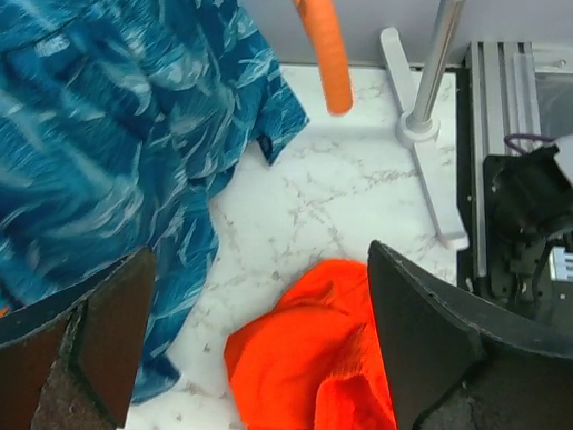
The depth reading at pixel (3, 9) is 23 cm.
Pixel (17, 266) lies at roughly 27 cm from the camera.
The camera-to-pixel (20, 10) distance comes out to 24 cm.
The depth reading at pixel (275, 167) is 64 cm.
